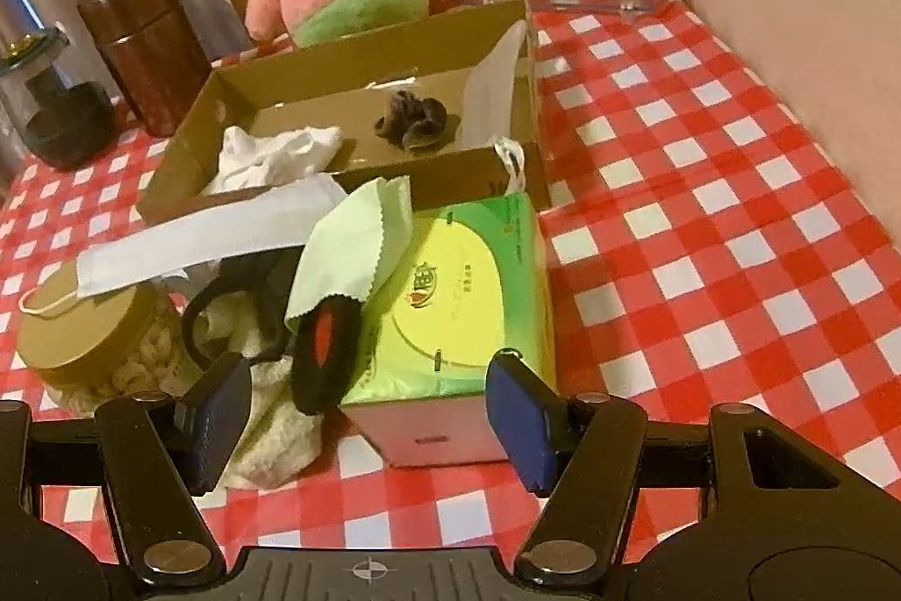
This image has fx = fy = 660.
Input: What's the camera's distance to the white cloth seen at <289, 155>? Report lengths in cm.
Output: 55.1 cm
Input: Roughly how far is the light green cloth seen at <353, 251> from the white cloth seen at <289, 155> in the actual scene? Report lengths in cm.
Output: 22.2 cm
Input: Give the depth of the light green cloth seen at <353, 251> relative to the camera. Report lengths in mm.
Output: 348 mm
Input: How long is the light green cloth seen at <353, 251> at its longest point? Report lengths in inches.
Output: 3.9 in
